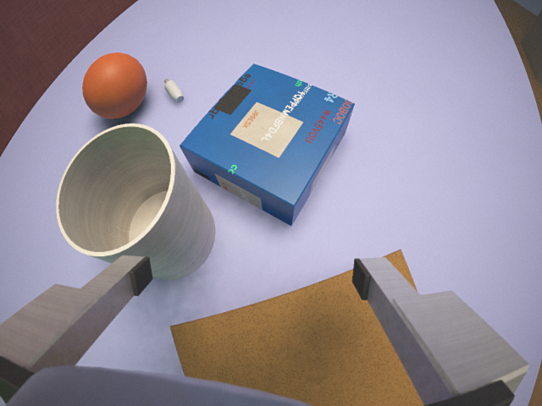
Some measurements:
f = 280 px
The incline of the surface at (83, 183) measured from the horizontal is 90°.
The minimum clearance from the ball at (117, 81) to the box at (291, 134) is 9 cm.
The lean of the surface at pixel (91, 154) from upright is 0°.
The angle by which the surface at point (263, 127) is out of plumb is 90°.
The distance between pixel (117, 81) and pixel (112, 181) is 10 cm.
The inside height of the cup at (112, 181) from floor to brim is 8 cm.
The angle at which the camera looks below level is 68°.
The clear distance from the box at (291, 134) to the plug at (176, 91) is 6 cm.
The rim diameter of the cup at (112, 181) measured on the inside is 7 cm.
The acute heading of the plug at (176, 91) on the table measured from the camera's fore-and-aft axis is 32°.
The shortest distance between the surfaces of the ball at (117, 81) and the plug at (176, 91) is 2 cm.
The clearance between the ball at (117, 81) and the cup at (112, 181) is 9 cm.
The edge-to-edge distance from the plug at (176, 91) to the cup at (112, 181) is 9 cm.
